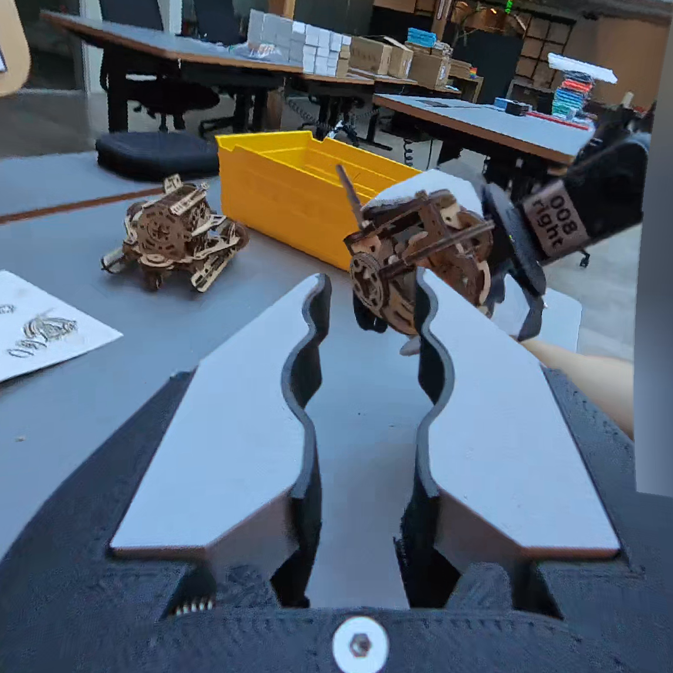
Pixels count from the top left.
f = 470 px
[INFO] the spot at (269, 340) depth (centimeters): 10.5
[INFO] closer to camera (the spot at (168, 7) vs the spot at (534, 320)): spot at (534, 320)
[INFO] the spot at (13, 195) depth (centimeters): 58.1
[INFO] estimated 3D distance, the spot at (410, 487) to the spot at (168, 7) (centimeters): 594.5
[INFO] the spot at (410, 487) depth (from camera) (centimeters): 32.3
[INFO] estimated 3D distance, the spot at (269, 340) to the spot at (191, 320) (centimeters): 34.8
